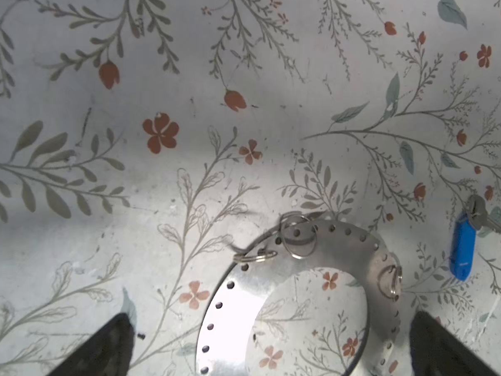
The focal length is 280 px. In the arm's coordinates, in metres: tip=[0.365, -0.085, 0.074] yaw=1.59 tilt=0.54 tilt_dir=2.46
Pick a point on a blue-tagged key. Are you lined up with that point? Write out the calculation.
Blue-tagged key: at (461, 242)
Going straight down, the gripper lands at: (225, 262)
Offset right in the image ≈ 0.183 m
Offset up in the image ≈ -0.011 m (measured parallel to the ground, though from here the point appears above the landing spot)
Image right, in the arm's axes = (cos(yaw), sin(yaw)) = (cos(1.59), sin(1.59)) = (-0.019, 1.000)
Image up, in the arm's axes = (-sin(yaw), cos(yaw)) = (-1.000, -0.019)
Move = offset right × image right + offset up × image up = 0.183 × (-0.019, 1.000) + (-0.011) × (-1.000, -0.019) = (0.008, 0.183) m
New position = tip + move = (0.365, -0.085) + (0.008, 0.183) = (0.373, 0.098) m
Distance to move = √(0.008² + 0.183²) = 0.183 m
Lined up (within 0.02 m)? 0.183 ≥ 0.02, so no
